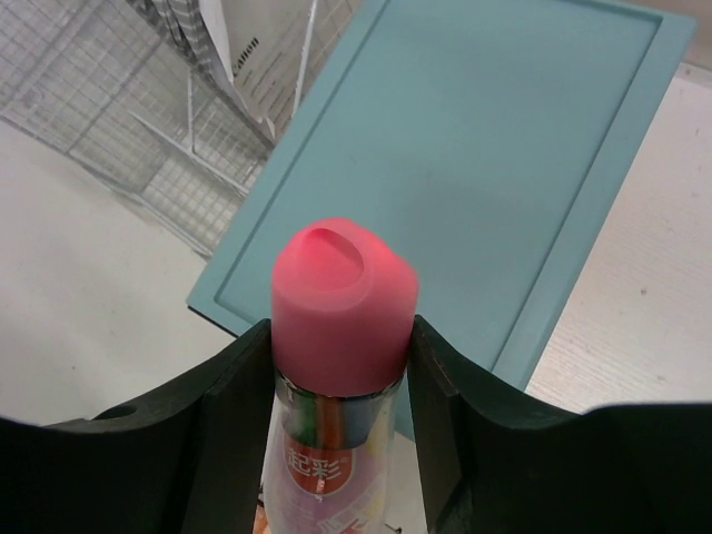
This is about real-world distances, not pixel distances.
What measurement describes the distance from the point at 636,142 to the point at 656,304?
0.167m

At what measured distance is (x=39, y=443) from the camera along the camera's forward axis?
0.137 feet

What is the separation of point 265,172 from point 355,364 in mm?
141

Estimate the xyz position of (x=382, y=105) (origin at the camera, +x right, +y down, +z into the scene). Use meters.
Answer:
(0.012, -0.086, 0.228)

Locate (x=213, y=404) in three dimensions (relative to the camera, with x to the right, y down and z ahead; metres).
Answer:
(-0.027, 0.025, 0.081)

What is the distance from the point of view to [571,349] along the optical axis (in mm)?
315

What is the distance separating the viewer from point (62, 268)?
43.2 cm

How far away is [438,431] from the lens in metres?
0.088

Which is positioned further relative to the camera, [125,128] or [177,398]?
[125,128]

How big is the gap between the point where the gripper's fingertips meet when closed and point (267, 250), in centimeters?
8.9

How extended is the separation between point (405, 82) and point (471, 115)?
0.129 ft

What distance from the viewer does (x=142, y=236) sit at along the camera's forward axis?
16.56 inches

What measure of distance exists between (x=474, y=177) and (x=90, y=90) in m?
0.306

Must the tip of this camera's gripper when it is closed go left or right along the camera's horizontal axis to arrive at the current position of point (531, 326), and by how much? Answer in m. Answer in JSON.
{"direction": "right", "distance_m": 0.078}

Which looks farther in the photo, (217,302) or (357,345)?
(217,302)

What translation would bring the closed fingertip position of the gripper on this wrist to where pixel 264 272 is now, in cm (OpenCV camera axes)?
(-4.2, -1.8, 7.1)

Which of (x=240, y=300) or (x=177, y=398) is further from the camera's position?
(x=240, y=300)

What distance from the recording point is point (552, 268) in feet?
0.617

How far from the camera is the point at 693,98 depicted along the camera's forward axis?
0.337m

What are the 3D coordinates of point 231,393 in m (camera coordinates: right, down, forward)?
(-0.027, 0.026, 0.092)

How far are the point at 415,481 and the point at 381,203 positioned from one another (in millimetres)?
213

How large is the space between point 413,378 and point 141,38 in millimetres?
361

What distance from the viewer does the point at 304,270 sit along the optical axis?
0.121 meters

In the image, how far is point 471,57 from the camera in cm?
22.3

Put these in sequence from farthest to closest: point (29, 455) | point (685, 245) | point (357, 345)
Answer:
point (685, 245) > point (357, 345) > point (29, 455)

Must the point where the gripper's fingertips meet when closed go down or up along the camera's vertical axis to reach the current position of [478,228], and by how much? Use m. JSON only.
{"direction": "up", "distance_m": 0.038}

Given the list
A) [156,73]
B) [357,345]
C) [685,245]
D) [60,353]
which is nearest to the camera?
[357,345]
